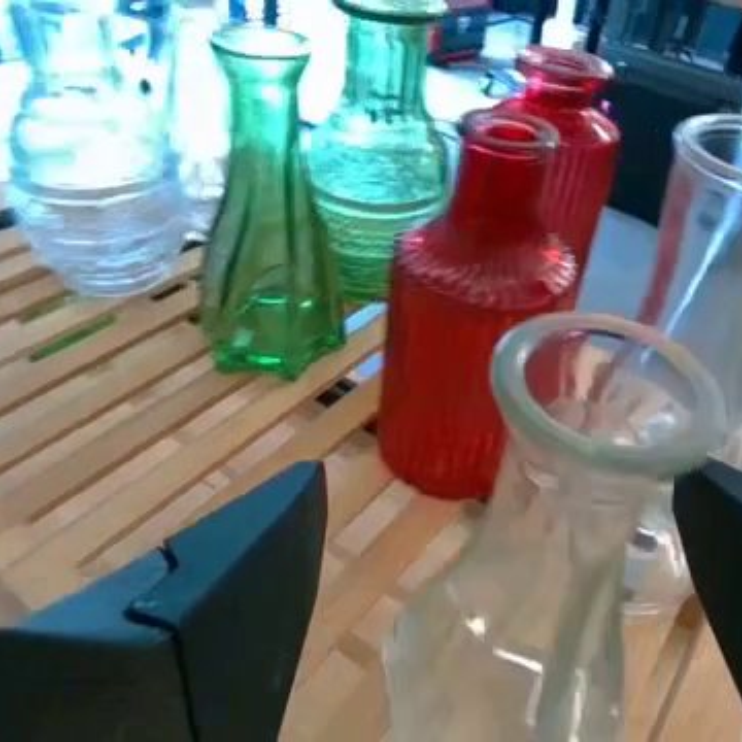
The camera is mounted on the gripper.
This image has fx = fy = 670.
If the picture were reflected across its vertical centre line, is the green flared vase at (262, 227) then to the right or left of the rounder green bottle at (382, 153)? right
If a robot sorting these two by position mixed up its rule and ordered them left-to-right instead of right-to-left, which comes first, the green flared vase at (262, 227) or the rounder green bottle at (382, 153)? the green flared vase
